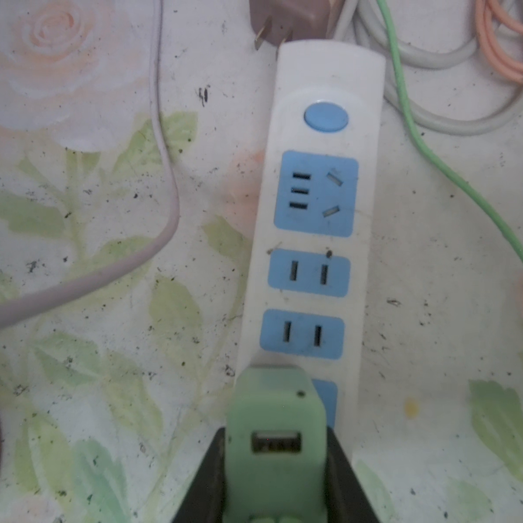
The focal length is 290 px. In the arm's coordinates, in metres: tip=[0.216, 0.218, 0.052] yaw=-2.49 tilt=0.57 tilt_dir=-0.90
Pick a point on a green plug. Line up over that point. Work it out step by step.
Green plug: at (277, 435)
Spot straight below the gripper: (271, 444)
Gap right in the picture ≈ 0.001 m
Gap up in the picture ≈ 0.010 m
Picture right, in the arm's axes = (cos(yaw), sin(yaw)) = (cos(-2.49), sin(-2.49)) = (-0.795, -0.606)
Picture up, in the arm's axes = (-sin(yaw), cos(yaw)) = (0.606, -0.795)
Move = gap right * picture right + gap up * picture up = 0.001 * (-0.795, -0.606) + 0.010 * (0.606, -0.795) = (0.005, -0.009) m
Target = tip + move = (0.216, 0.218) + (0.005, -0.009) = (0.221, 0.209) m
Length of the move = sqrt(0.005^2 + (-0.009)^2) = 0.010 m
Lined up already (within 0.02 m)? 0.010 < 0.02, so yes
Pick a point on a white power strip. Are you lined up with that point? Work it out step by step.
White power strip: at (317, 227)
Spot straight below the gripper: (271, 444)
Gap right in the picture ≈ 0.019 m
Gap up in the picture ≈ 0.072 m
Picture right, in the arm's axes = (cos(yaw), sin(yaw)) = (cos(-2.49), sin(-2.49)) = (-0.795, -0.606)
Picture up, in the arm's axes = (-sin(yaw), cos(yaw)) = (0.606, -0.795)
Move = gap right * picture right + gap up * picture up = 0.019 * (-0.795, -0.606) + 0.072 * (0.606, -0.795) = (0.029, -0.069) m
Target = tip + move = (0.216, 0.218) + (0.029, -0.069) = (0.245, 0.149) m
Length of the move = sqrt(0.029^2 + (-0.069)^2) = 0.075 m
Lined up (within 0.02 m)? 0.075 >= 0.02, so no
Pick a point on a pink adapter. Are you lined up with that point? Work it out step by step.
Pink adapter: at (290, 18)
Spot straight below the gripper: (271, 444)
Gap right in the picture ≈ 0.009 m
Gap up in the picture ≈ 0.179 m
Picture right, in the arm's axes = (cos(yaw), sin(yaw)) = (cos(-2.49), sin(-2.49)) = (-0.795, -0.606)
Picture up, in the arm's axes = (-sin(yaw), cos(yaw)) = (0.606, -0.795)
Move = gap right * picture right + gap up * picture up = 0.009 * (-0.795, -0.606) + 0.179 * (0.606, -0.795) = (0.101, -0.148) m
Target = tip + move = (0.216, 0.218) + (0.101, -0.148) = (0.317, 0.070) m
Length of the move = sqrt(0.101^2 + (-0.148)^2) = 0.179 m
Lined up (within 0.02 m)? 0.179 >= 0.02, so no
